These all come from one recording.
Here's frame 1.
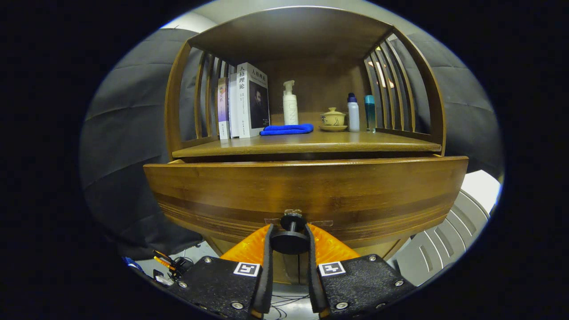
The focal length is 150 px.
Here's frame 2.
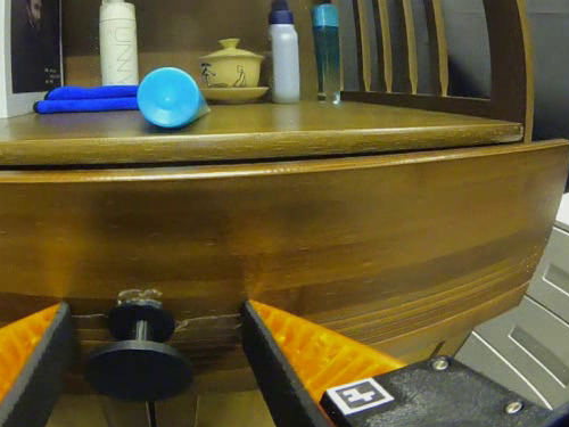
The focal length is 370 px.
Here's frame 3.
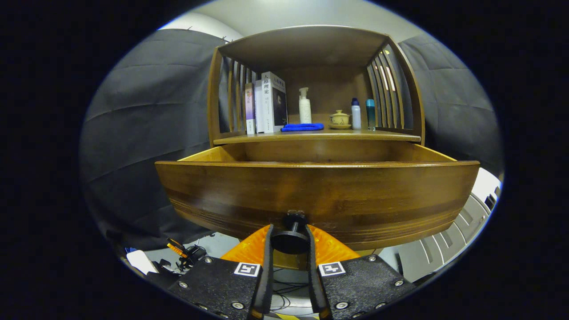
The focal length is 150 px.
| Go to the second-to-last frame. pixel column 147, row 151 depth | 15 cm |
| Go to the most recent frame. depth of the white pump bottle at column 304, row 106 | 53 cm |
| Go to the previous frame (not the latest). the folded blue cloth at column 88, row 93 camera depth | 32 cm |
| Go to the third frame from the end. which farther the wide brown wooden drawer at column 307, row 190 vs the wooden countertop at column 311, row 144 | the wooden countertop |
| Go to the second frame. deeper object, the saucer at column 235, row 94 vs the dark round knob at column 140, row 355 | the saucer |
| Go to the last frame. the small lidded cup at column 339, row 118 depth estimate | 49 cm |
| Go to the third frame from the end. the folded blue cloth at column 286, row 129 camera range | 41 cm |
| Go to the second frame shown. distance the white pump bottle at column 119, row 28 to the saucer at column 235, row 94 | 16 cm |
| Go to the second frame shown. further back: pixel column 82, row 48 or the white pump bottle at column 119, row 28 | pixel column 82, row 48 |
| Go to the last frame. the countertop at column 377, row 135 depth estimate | 27 cm |
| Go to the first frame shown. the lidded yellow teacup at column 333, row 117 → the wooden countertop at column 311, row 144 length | 26 cm |
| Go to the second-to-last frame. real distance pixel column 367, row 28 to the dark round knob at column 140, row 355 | 48 cm |
